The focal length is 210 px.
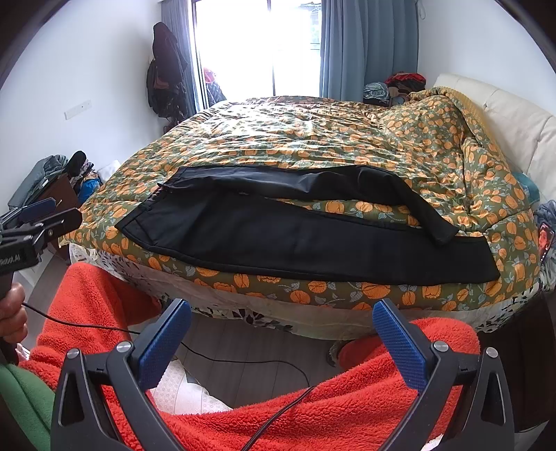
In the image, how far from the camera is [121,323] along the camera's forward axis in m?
0.33

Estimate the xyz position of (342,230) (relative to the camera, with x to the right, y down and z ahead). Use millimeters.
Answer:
(128, -16, 439)

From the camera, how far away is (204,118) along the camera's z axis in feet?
4.20

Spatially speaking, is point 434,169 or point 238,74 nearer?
point 434,169

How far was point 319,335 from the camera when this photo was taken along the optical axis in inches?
20.45

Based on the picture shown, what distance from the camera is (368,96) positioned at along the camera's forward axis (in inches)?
76.99

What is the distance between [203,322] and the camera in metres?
0.79

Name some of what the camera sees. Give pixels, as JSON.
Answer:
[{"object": "black cable", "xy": [243, 360]}]

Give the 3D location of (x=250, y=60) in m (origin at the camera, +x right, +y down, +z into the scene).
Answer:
(-0.447, -2.499, 2.214)

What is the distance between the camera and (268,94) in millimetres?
2514

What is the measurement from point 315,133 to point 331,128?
14.1cm

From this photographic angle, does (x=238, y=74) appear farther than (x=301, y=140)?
Yes

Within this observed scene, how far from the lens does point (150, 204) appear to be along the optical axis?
0.51 meters

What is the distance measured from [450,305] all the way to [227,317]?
1.833ft

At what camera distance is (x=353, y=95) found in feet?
6.43

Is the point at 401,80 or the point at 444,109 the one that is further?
the point at 401,80

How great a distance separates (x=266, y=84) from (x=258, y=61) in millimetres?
396

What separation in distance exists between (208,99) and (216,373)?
3.52m
